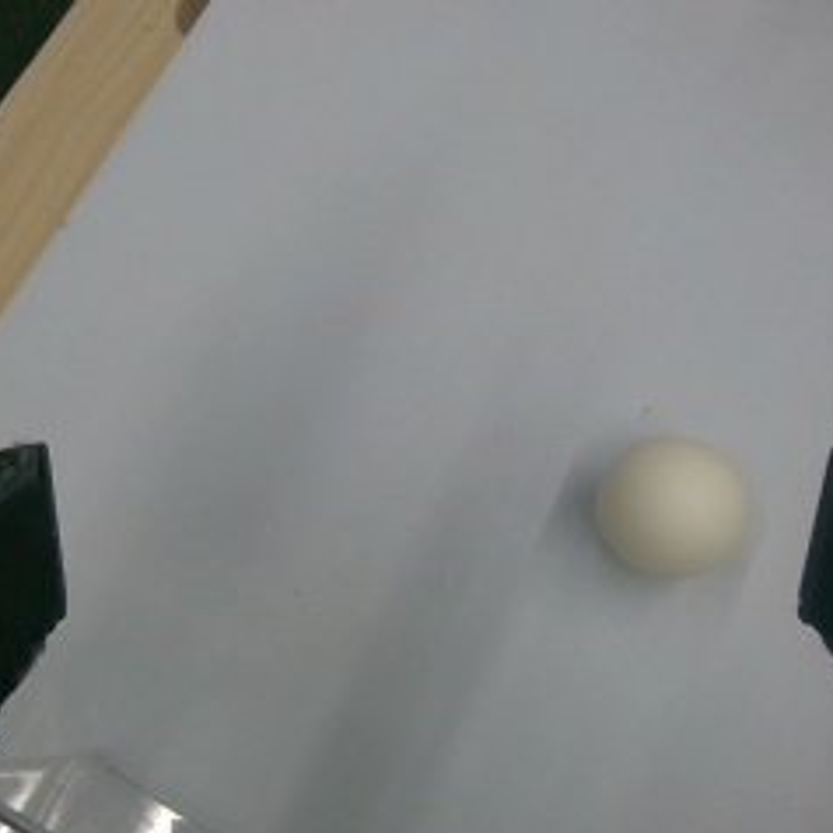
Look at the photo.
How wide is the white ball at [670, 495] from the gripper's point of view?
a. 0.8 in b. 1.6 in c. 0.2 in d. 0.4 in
b
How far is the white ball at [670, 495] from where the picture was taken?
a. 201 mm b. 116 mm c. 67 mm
a
